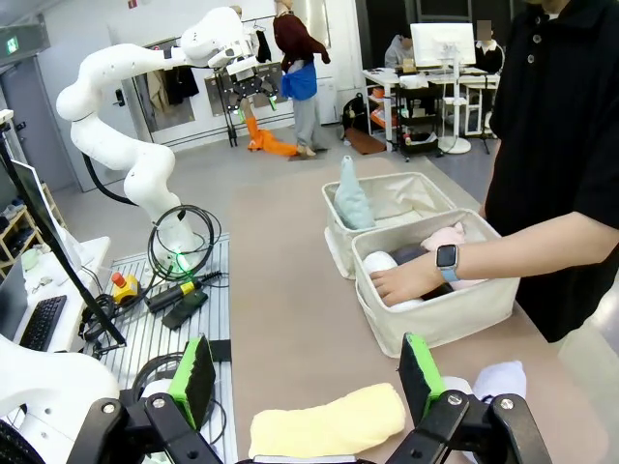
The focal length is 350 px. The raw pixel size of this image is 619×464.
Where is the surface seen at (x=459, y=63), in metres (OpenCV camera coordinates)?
(1.503, -1.774, 2.992)

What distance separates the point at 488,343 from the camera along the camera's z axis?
586mm

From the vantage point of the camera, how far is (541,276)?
24.31 inches

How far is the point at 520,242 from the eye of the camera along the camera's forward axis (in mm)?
468

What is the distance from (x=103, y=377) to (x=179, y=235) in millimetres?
734

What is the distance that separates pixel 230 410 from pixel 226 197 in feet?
8.475

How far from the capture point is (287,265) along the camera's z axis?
0.859 m

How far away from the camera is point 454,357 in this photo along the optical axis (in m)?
0.580

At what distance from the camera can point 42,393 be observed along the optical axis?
306 millimetres

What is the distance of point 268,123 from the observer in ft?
14.657

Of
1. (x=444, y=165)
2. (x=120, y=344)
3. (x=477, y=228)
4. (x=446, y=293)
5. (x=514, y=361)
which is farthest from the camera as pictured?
(x=444, y=165)

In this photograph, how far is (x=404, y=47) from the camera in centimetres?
342.4

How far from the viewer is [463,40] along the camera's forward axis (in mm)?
2863

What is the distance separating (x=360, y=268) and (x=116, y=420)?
58.6 cm

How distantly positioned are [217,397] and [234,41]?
0.895 m

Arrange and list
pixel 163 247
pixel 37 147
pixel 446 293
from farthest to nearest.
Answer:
pixel 37 147 → pixel 163 247 → pixel 446 293

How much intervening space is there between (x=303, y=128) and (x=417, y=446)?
353.2cm

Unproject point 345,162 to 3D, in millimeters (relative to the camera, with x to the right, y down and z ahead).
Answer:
(84, -183, 814)

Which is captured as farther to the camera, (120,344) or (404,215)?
(404,215)

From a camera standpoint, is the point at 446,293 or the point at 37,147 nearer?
the point at 446,293

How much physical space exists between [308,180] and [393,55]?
3.208 m

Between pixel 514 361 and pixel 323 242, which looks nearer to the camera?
pixel 514 361

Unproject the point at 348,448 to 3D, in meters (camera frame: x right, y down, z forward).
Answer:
(0.055, 0.296, 0.437)
